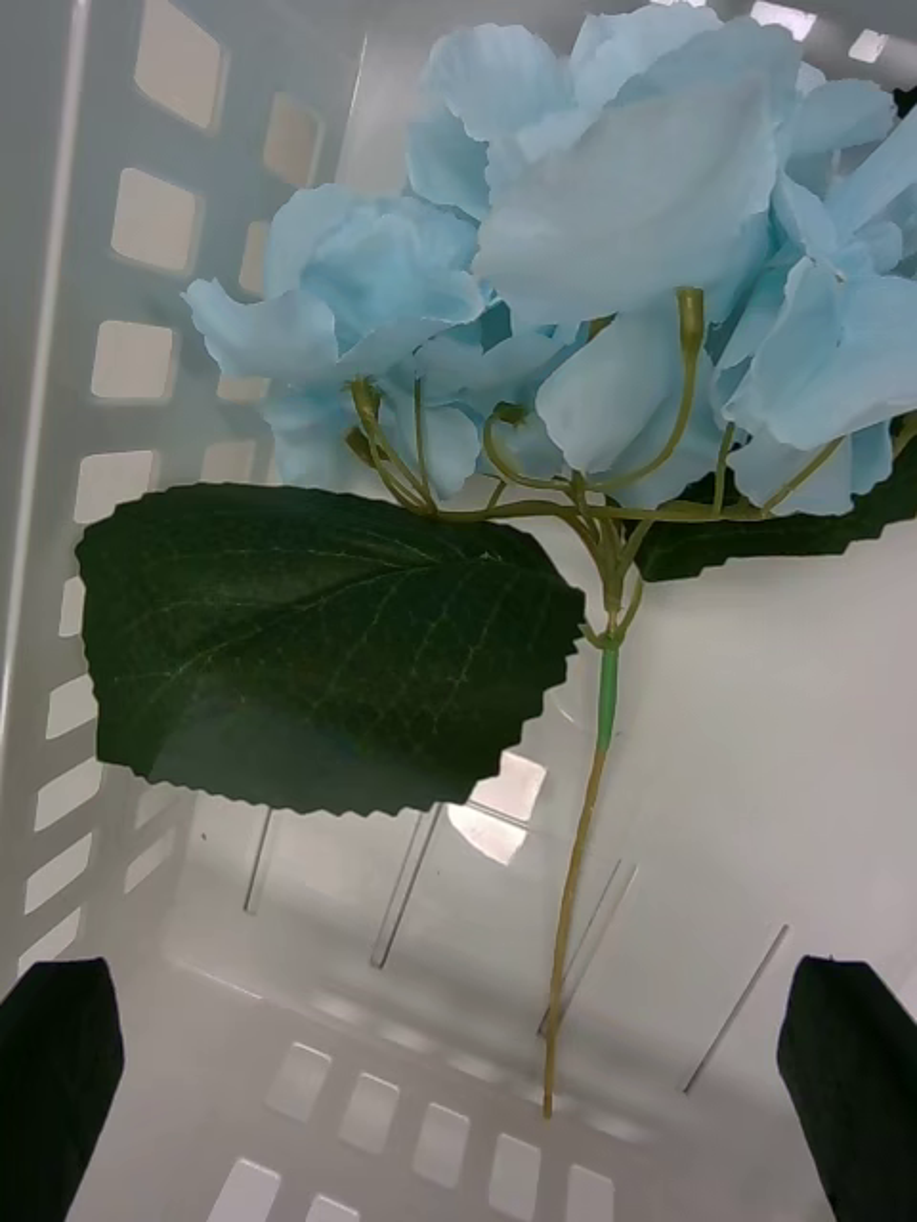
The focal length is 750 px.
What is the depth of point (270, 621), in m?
0.13
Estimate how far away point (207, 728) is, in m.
0.13
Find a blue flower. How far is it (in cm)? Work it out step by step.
Position in the image: (339, 287)
Edges: (215, 357), (451, 216)
Span in the image = sqrt((451 - 215)^2 + (357 - 216)^2) = 275 px
Real span ≈ 4.9 cm
Distance from the camera = focal length * real span / span in the image = 750 * 4.9 / 275 = 13.4 cm
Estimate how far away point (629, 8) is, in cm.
15.6
